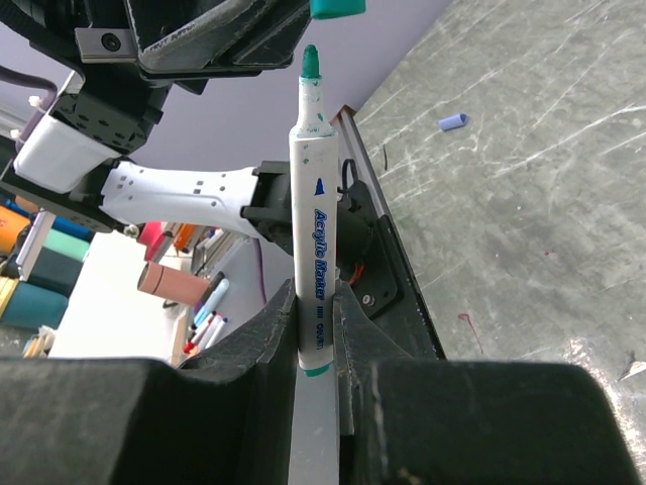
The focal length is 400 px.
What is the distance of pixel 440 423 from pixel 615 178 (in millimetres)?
324

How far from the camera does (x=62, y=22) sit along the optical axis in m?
0.208

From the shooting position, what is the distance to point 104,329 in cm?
225.1

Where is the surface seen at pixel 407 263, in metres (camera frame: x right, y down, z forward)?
(0.080, 0.024, 0.415)

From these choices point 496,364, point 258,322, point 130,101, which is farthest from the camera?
point 130,101

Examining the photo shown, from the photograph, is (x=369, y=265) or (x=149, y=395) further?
(x=369, y=265)

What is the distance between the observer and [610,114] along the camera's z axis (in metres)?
0.303

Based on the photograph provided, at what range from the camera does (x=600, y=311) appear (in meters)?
0.257

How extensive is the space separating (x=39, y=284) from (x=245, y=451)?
2.787 m

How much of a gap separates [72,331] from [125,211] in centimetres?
215.2

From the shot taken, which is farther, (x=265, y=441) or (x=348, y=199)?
(x=348, y=199)

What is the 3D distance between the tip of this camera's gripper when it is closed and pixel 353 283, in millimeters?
310

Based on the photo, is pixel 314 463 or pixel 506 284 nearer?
pixel 506 284

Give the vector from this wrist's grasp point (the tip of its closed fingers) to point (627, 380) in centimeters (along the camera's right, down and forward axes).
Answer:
(18.1, 6.4, 8.3)

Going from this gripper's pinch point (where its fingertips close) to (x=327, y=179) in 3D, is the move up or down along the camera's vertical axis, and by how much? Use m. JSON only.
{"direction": "up", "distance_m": 0.035}

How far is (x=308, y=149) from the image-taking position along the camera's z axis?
10.0 centimetres

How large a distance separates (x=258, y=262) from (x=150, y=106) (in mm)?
456

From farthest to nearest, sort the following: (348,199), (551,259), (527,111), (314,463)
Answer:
(348,199) → (314,463) → (527,111) → (551,259)

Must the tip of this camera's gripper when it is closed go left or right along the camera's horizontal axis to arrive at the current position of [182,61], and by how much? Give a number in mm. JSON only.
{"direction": "left", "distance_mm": 45}

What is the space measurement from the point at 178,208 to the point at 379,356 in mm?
390

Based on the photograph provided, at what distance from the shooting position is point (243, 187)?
0.398 meters

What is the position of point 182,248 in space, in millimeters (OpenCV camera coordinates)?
(-384, 20, 1024)

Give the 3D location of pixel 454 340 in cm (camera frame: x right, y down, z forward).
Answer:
(10.5, 8.4, 33.5)

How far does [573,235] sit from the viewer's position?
11.38 inches

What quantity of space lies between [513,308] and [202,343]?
582 millimetres

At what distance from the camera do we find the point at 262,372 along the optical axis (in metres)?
0.068

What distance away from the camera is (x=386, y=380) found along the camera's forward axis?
0.033 m
